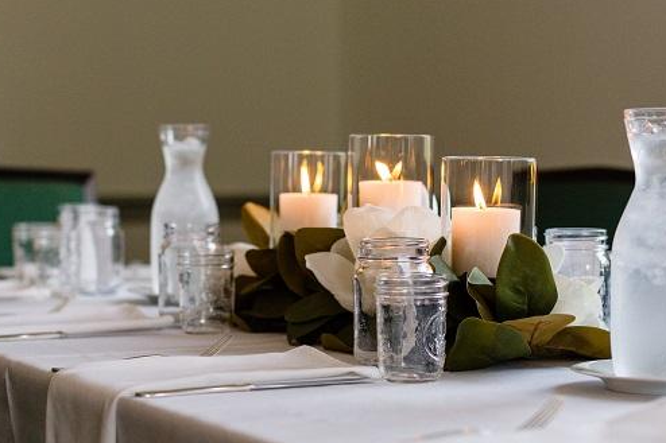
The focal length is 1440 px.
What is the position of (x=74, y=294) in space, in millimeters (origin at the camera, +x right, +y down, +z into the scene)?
(-384, 109, 2150)

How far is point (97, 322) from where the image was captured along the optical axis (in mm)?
1754

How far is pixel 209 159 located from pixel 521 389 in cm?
367

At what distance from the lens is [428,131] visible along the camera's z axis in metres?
4.57

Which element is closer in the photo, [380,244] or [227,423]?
[227,423]

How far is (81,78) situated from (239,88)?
1.85ft

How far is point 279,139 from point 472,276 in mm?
3602

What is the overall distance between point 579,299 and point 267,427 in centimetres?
46

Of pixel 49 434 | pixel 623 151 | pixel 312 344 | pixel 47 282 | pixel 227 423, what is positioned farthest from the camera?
pixel 623 151

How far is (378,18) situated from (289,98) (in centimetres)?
42

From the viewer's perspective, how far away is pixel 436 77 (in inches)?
180

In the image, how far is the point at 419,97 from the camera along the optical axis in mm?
4645

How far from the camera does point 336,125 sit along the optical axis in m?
5.06

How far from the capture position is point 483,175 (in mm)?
1452

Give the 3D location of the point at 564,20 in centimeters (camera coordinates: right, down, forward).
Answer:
(65, -56, 402)

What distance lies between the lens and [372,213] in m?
1.42

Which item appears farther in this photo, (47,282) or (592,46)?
(592,46)

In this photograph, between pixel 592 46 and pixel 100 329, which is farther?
pixel 592 46

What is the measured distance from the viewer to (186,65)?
188 inches

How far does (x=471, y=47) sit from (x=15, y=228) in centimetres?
233

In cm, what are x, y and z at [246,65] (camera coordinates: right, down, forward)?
(-29, -53, 489)

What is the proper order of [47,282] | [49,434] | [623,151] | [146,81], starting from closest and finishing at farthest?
[49,434] → [47,282] → [623,151] → [146,81]

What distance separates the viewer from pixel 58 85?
453cm
